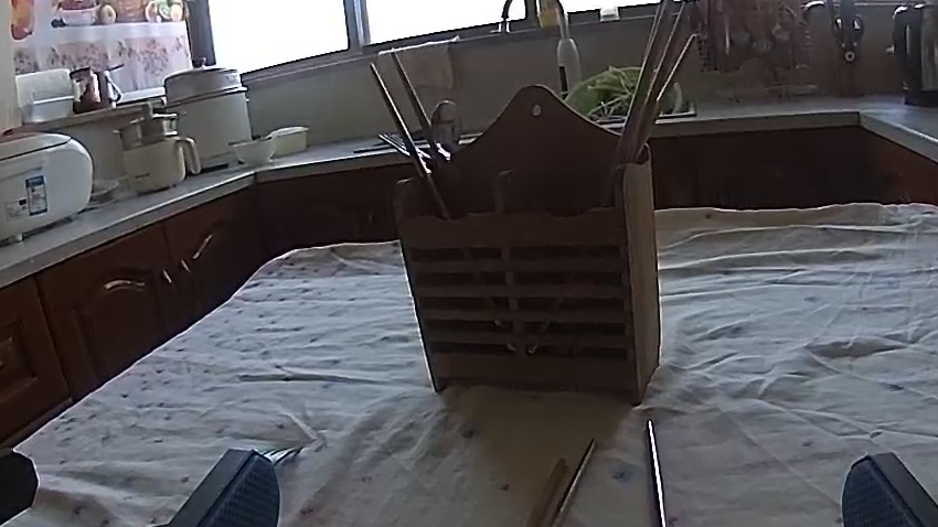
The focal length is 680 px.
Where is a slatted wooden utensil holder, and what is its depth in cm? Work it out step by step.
Position in the image: (539, 299)
Edge pixels: (520, 92), (533, 387)
Apparent span = √((533 - 520)² + (387 - 92)²) = 295 px
Real span ≈ 19.0 cm
Depth = focal length · real span / apparent span = 680 · 19.0 / 295 = 43.8 cm
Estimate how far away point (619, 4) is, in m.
1.983
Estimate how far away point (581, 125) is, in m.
0.426
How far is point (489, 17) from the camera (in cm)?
213.0
